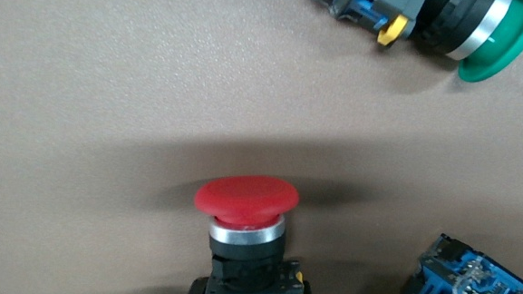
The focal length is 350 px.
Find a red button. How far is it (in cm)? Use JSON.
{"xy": [249, 202], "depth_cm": 12.5}
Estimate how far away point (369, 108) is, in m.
0.151
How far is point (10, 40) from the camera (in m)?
0.135
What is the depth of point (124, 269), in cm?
15.2
